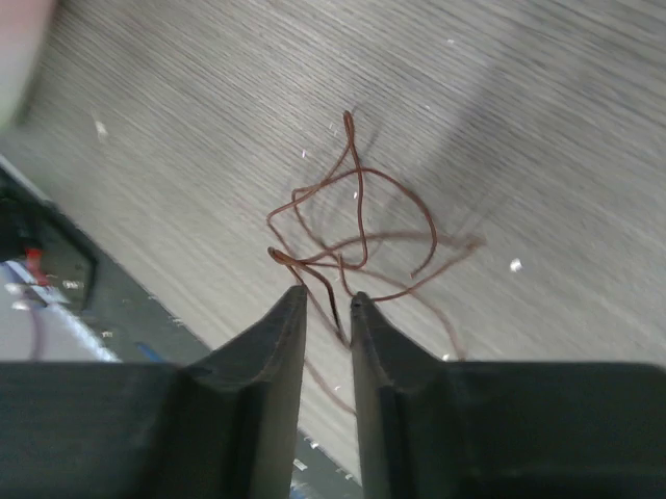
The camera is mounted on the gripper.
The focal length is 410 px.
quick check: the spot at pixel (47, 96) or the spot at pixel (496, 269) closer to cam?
The spot at pixel (496, 269)
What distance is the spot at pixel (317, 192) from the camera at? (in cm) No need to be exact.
21 cm
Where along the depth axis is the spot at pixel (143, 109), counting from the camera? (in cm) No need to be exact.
25 cm
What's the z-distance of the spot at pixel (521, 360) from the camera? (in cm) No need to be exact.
19 cm
